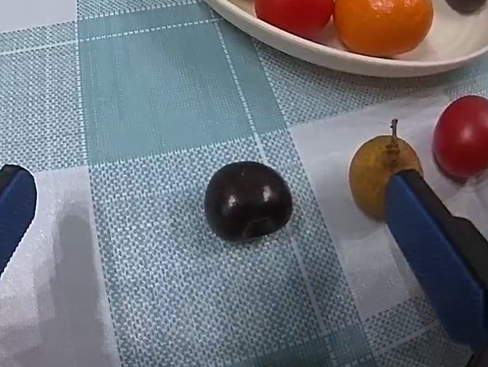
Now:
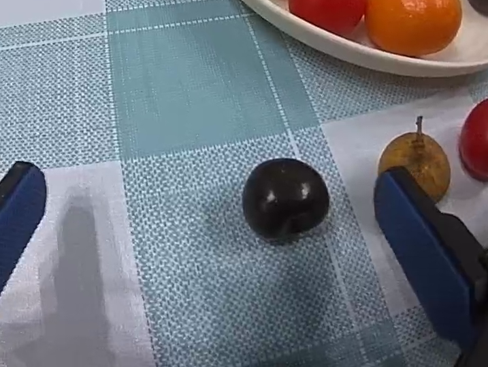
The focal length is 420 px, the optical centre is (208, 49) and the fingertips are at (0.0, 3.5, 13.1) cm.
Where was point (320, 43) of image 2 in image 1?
[287, 47]
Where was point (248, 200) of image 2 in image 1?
[209, 205]
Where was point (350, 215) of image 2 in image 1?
[318, 218]
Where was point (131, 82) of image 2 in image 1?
[101, 88]
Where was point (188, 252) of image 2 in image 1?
[153, 255]
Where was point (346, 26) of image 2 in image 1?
[313, 28]
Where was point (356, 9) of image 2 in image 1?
[323, 11]
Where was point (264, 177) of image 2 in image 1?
[225, 181]
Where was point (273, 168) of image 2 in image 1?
[234, 172]
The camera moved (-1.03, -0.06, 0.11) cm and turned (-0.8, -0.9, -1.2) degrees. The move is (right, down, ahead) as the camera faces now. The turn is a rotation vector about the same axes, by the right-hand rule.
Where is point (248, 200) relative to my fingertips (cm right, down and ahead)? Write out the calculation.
In image 1: (209, 205)
Lens distortion: small
With the camera's turn undone = (209, 205) rotated by (0.8, 0.9, 1.2) degrees = (212, 198)
Shift in x = 212 - 248 = -36 px
Pixels from centre = 212 - 208 = 4 px
Depth = (focal length × move right - pixels from centre × move ahead) / shift = (420 × (-1.03) - 4 × 0.11) / (-36) = (-432.6 - 0.44) / (-36) = -433.04 / (-36) = 12.0 cm
Right of the camera ≈ 1.2 cm
Down from the camera ≈ 4.5 cm
From the fingertips = (right, down, depth) - fingertips = (1.2, 4.5, 12.0) - (0.0, 3.5, 13.1) = (1.2, 1.0, -1.1) cm
Would closing now pinch that exact spot? yes
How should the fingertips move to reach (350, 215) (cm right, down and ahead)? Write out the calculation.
In image 1: (318, 218)
Lens distortion: too large to triangulate
Depth ≈ 12.8 cm
Right of the camera ≈ 4.8 cm
Down from the camera ≈ 5.6 cm
From the fingertips = (right, down, depth) - fingertips = (4.8, 5.6, 12.8) - (0.0, 3.5, 13.1) = (4.8, 2.1, -0.3) cm
Would closing now pinch that exact spot? no
